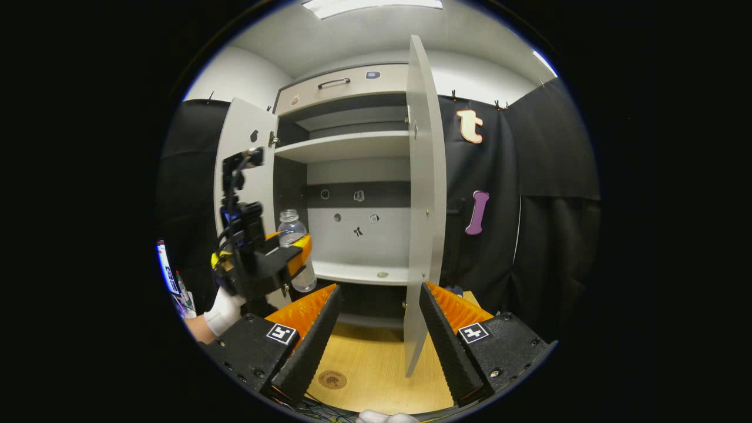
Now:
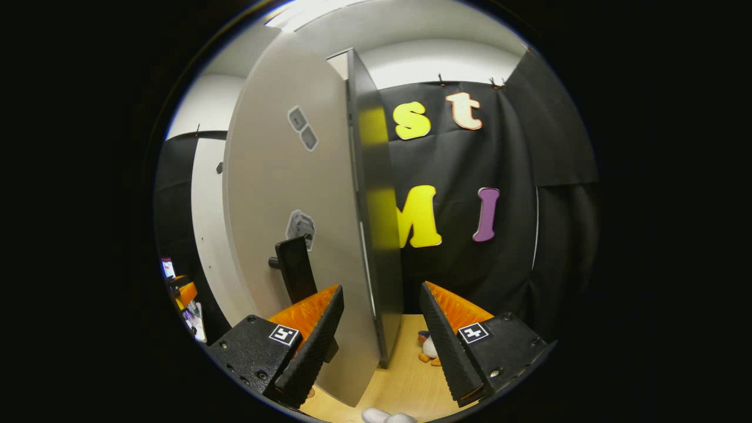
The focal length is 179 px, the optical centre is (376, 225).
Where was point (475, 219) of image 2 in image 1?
[468, 216]
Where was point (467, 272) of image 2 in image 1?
[458, 260]
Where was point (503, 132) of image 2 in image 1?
[499, 148]
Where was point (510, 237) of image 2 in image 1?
[495, 233]
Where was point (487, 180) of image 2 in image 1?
[481, 185]
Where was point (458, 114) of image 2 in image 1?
[465, 129]
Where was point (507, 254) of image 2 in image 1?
[491, 246]
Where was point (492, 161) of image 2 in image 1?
[486, 170]
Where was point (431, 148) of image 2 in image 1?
hidden
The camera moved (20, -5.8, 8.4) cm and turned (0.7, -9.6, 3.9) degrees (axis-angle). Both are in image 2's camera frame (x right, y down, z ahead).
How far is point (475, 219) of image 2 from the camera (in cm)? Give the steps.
Same point in image 1: (468, 216)
Lens distortion: too large to triangulate
Depth by eye ~ 71.5 cm
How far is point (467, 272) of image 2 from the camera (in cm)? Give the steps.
Same point in image 1: (458, 260)
Lens distortion: too large to triangulate
Depth by eye ~ 77.3 cm
